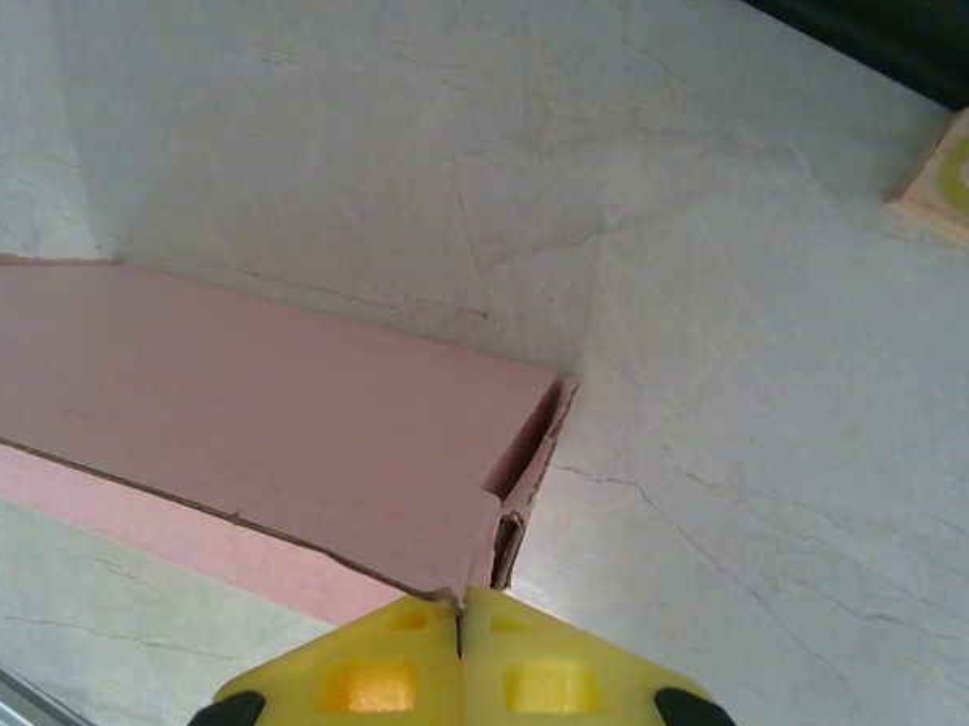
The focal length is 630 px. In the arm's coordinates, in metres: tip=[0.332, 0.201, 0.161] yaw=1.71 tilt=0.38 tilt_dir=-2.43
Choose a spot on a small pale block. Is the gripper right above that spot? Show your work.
Small pale block: pixel (940, 172)
Going straight down, the gripper lands at: (540, 425)
Gap right in the picture ≈ 0.116 m
Gap up in the picture ≈ 0.082 m
Picture right, in the arm's axes = (cos(yaw), sin(yaw)) = (cos(1.71), sin(1.71)) = (-0.139, 0.990)
Picture up, in the arm's axes = (-sin(yaw), cos(yaw)) = (-0.990, -0.139)
Move = gap right × picture right + gap up × picture up = 0.116 × (-0.139, 0.990) + 0.082 × (-0.990, -0.139) = (-0.097, 0.103) m
New position = tip + move = (0.332, 0.201) + (-0.097, 0.103) = (0.235, 0.304) m
Distance to move = √((-0.097)² + 0.103²) = 0.141 m
Lined up (within 0.02 m)? 0.141 ≥ 0.02, so no
